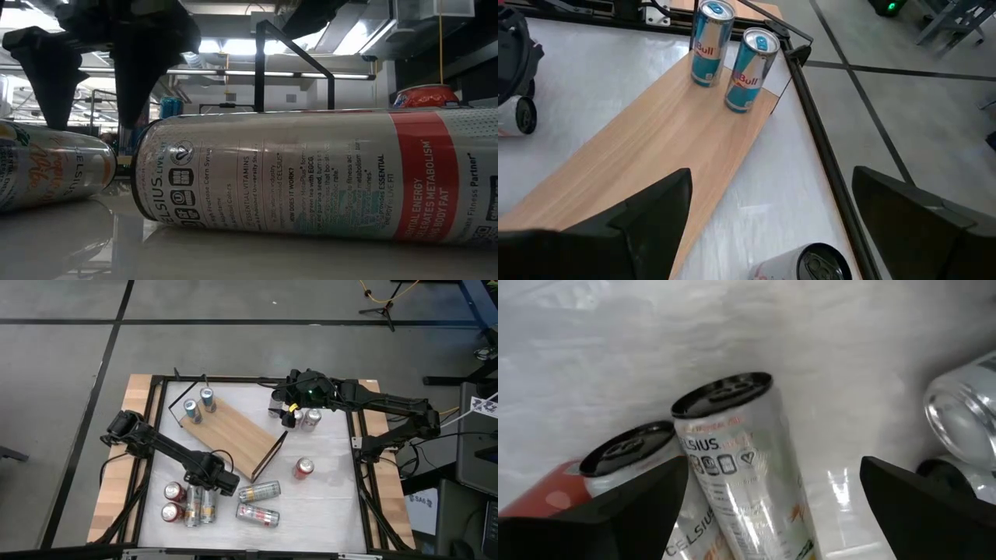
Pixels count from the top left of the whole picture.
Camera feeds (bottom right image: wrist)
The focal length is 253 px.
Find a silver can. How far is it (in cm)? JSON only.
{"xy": [743, 474], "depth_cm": 11.7}
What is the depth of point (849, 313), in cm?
14.0
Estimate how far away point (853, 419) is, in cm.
16.8
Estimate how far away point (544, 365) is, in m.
0.15
